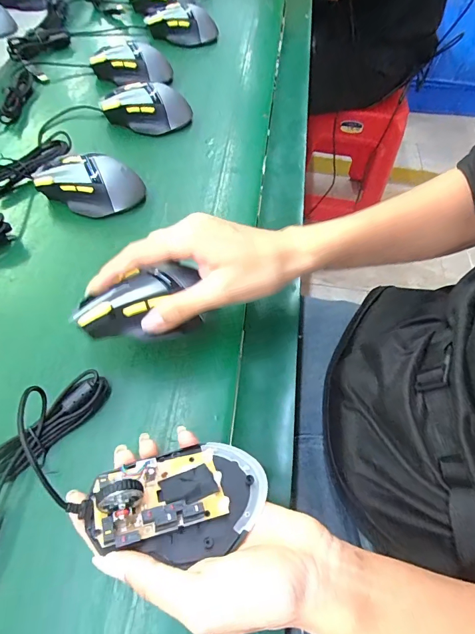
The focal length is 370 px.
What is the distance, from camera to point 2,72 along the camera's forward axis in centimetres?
53.6

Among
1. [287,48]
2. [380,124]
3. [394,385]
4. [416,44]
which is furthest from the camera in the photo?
[380,124]

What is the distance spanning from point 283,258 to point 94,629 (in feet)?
0.91

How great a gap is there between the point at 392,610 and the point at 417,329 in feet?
0.80

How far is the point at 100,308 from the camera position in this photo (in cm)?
27.4

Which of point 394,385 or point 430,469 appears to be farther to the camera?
point 394,385

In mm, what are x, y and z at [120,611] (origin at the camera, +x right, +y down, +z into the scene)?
(-76, 191, 242)

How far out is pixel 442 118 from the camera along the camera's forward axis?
1.75m

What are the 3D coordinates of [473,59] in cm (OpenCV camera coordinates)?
(100.7, -109.7, 158.9)

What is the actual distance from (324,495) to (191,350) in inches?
7.73

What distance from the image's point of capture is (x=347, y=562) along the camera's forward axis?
219mm

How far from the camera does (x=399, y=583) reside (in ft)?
0.72

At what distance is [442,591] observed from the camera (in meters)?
0.23

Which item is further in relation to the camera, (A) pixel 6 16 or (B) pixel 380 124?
(B) pixel 380 124

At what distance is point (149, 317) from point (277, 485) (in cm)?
16.0

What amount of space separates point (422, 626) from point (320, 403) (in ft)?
0.78

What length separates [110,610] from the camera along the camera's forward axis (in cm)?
24.2

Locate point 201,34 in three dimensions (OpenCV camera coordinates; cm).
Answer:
(-5.9, -46.2, 61.0)

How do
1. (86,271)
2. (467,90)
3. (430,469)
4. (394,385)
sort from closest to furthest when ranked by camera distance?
(430,469)
(394,385)
(86,271)
(467,90)

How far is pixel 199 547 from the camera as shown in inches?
8.86

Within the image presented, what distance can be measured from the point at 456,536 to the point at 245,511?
17.3 centimetres

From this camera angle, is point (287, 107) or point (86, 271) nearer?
point (86, 271)

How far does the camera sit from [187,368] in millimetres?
337
